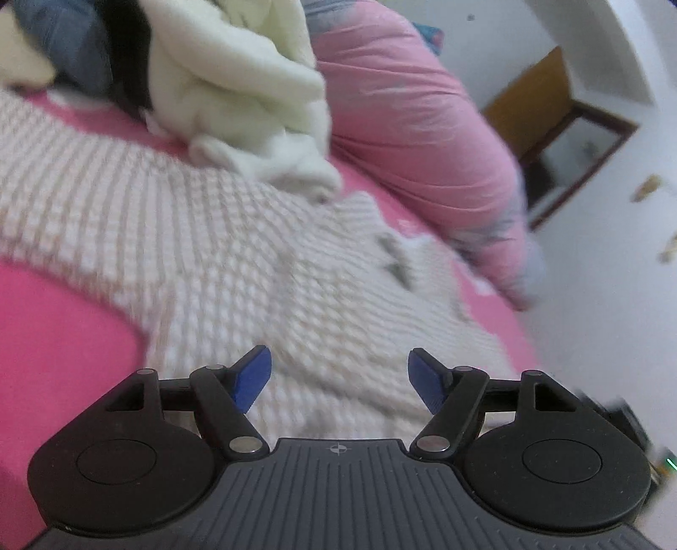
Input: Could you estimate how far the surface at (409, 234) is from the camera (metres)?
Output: 0.578 metres
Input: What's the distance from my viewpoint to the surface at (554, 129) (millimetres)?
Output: 2074 millimetres
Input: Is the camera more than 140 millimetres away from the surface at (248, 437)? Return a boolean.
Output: False
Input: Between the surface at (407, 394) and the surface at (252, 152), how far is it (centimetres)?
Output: 25.7 centimetres
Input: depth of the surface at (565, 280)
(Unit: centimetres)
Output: 147.2 centimetres
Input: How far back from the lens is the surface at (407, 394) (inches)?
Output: 9.1 inches
